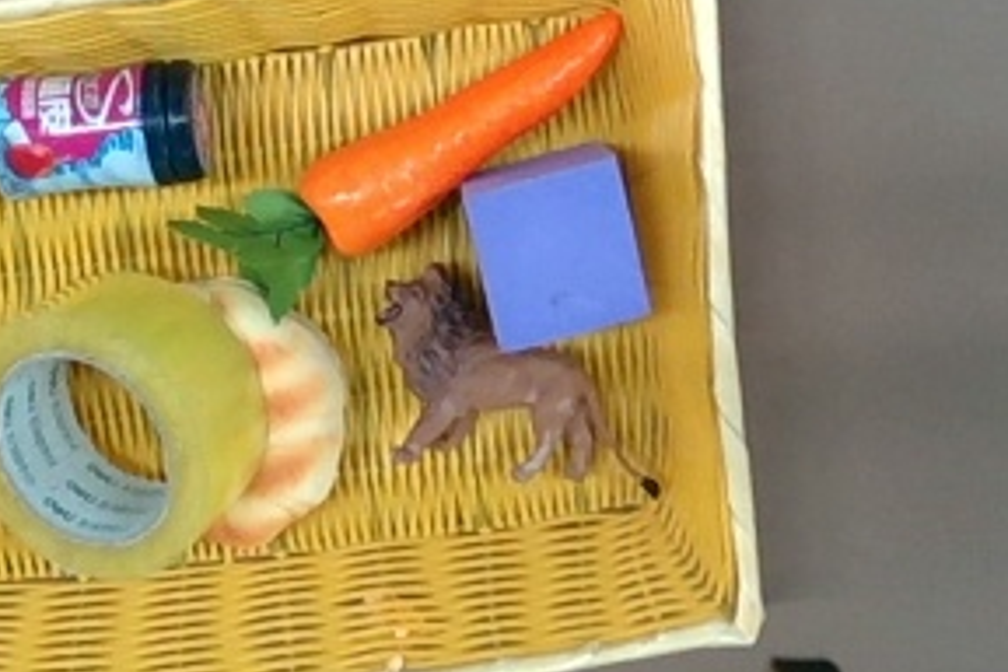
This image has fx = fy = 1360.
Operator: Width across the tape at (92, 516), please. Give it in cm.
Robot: Roughly 12.0 cm.
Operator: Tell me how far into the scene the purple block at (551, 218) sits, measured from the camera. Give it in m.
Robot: Approximately 0.505 m.
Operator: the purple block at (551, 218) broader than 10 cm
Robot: no
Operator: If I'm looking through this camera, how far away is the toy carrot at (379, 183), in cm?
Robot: The camera is 52.2 cm from the toy carrot at (379, 183).
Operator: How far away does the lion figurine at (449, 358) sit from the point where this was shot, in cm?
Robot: I'd say 54.5 cm.
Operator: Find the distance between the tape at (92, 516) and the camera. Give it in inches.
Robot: The tape at (92, 516) sits about 21.3 in away.
